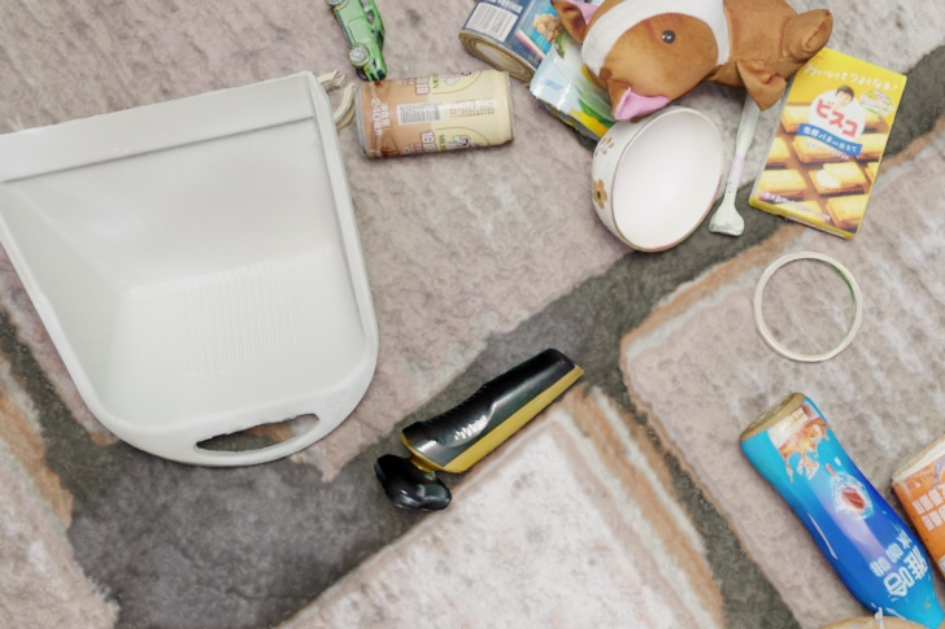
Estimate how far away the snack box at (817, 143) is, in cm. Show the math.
Edge pixels: (858, 58), (800, 222)
Real size across the line of sight ≈ 13.9 cm
Apparent size = sqrt((858 - 800)^2 + (222 - 58)^2) = 174 px
Focal length ≈ 1190 px
Depth = focal length * real size / apparent size = 1190 * 13.9 / 174 = 95.1 cm
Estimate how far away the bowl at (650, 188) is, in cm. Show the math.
Edge pixels: (662, 109), (662, 251)
Real size across the line of sight ≈ 10.8 cm
Apparent size = 251 - 109 = 142 px
Depth = focal length * real size / apparent size = 1190 * 10.8 / 142 = 90.5 cm
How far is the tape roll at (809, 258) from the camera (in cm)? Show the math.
Edge pixels: (807, 250), (807, 363)
Real size across the line of sight ≈ 8.9 cm
Apparent size = 363 - 250 = 113 px
Depth = focal length * real size / apparent size = 1190 * 8.9 / 113 = 93.7 cm
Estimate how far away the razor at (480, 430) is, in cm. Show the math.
Edge pixels: (394, 503), (556, 348)
Real size across the line of sight ≈ 16.5 cm
Apparent size = sqrt((556 - 394)^2 + (503 - 348)^2) = 224 px
Depth = focal length * real size / apparent size = 1190 * 16.5 / 224 = 87.7 cm
